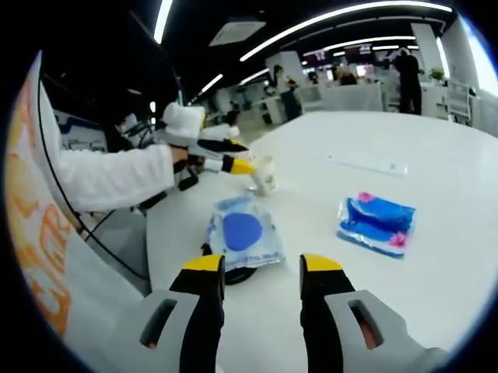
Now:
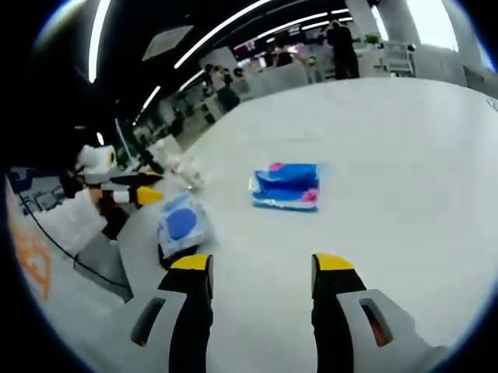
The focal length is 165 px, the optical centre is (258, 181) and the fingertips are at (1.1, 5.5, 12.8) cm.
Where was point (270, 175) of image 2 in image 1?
[361, 206]
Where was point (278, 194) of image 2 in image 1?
[367, 230]
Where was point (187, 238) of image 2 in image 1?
[252, 255]
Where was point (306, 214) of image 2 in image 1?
[392, 259]
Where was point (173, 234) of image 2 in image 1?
[230, 242]
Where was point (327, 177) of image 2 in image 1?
[415, 223]
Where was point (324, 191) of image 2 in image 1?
[412, 238]
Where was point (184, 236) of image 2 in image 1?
[245, 249]
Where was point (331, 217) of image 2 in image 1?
[418, 269]
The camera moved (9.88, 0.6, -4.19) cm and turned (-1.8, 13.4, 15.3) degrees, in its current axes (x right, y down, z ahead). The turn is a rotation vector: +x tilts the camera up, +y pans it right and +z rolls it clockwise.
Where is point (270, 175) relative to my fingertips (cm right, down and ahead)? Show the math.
In image 1: (361, 206)
Lens distortion: too large to triangulate
Depth ~ 31.8 cm
Right of the camera = (x - centre x) * depth / focal length = (270 - 258) * 31.8 / 165 = 2.3 cm
Down from the camera = (y - centre y) * depth / focal length = (175 - 181) * 31.8 / 165 = -1.2 cm
Offset = (right, down, depth) - fingertips = (2.3, -1.2, 31.8) - (1.1, 5.5, 12.8) = (1.2, -6.7, 19.0) cm
If I closed now, would that point be between the fingertips? no
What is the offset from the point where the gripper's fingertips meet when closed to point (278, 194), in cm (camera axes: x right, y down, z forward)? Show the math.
In image 1: (367, 230)
Lens distortion: too large to triangulate
Depth ~ 29.5 cm
Right of the camera ~ 3.8 cm
Down from the camera ~ 2.4 cm
Offset = (right, down, depth) - fingertips = (3.8, 2.4, 29.5) - (1.1, 5.5, 12.8) = (2.7, -3.1, 16.7) cm
If I closed now, would that point be between the fingertips? no
